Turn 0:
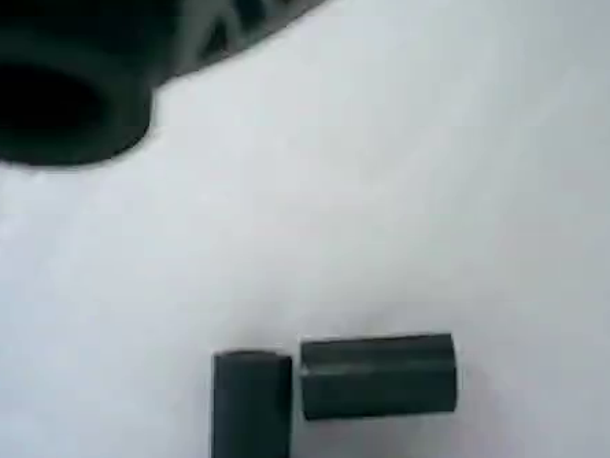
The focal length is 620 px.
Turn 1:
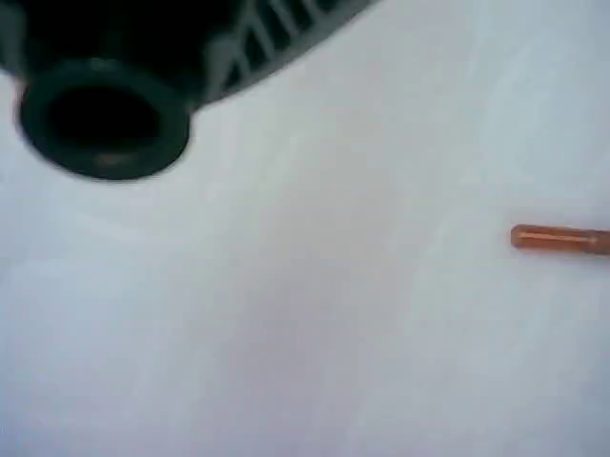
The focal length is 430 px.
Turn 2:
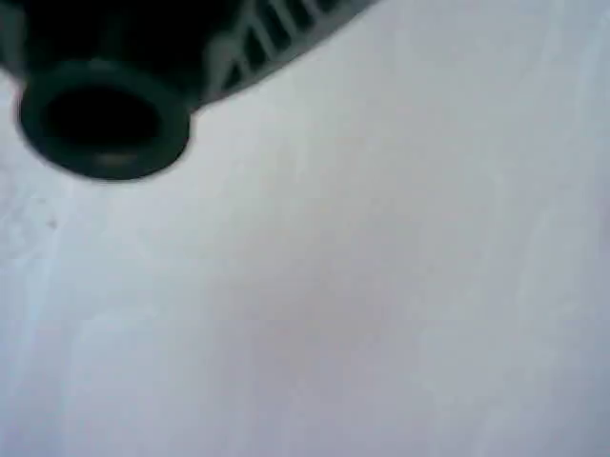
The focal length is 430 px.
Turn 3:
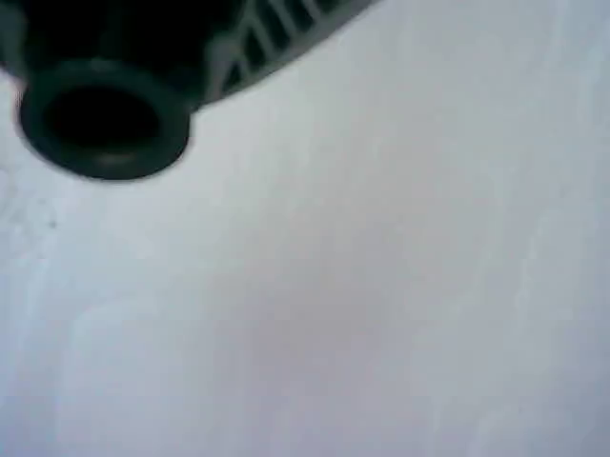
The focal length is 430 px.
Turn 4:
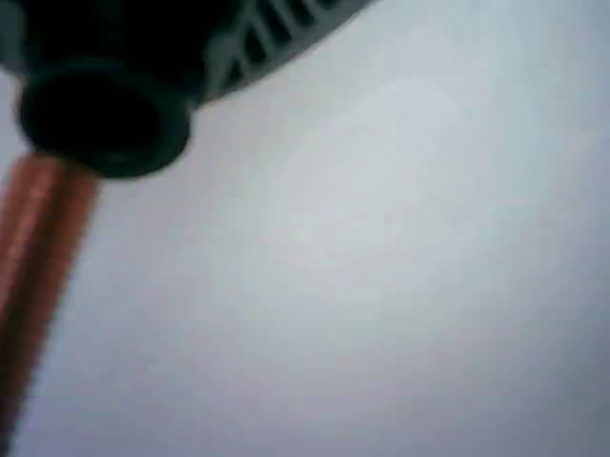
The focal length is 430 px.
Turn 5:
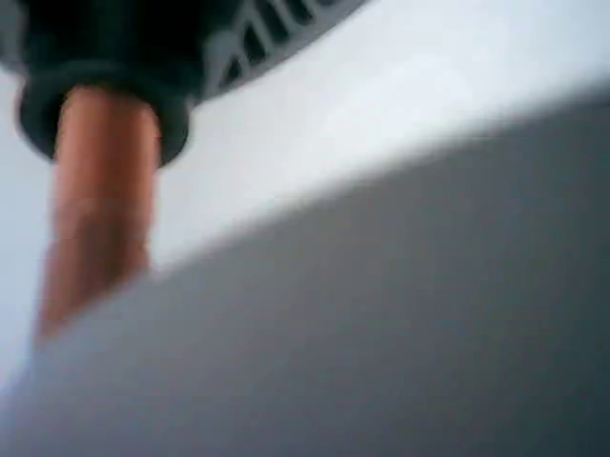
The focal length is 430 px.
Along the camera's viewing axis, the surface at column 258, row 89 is 11.5 in out.
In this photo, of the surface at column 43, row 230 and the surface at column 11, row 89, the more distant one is the surface at column 11, row 89.
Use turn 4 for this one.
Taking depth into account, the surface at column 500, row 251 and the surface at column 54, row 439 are 9.5 in apart.
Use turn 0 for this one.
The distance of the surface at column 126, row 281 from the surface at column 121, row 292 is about 0.2 in.
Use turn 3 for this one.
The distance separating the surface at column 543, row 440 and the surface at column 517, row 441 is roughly 0.6 in.
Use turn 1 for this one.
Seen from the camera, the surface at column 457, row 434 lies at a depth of 11.4 in.
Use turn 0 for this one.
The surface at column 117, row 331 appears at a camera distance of 11.8 in.
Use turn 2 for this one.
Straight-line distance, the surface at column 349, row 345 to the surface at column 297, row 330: 1.4 in.
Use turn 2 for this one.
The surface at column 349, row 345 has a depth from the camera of 10.8 in.
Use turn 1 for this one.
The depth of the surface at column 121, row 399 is 12.5 in.
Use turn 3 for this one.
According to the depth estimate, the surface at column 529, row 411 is 10.2 in from the camera.
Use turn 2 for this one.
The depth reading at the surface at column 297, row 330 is 11.0 in.
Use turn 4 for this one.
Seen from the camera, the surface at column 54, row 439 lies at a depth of 8.3 in.
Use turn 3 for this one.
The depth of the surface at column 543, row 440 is 10.1 in.
